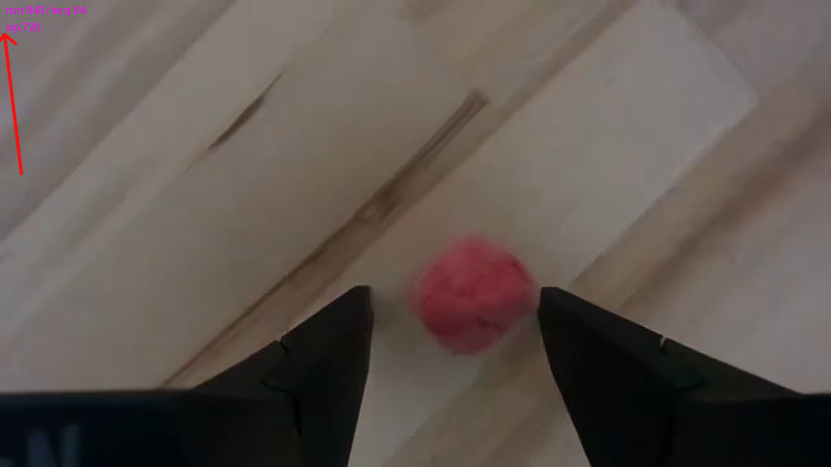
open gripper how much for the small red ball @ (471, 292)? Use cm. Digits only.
2.9

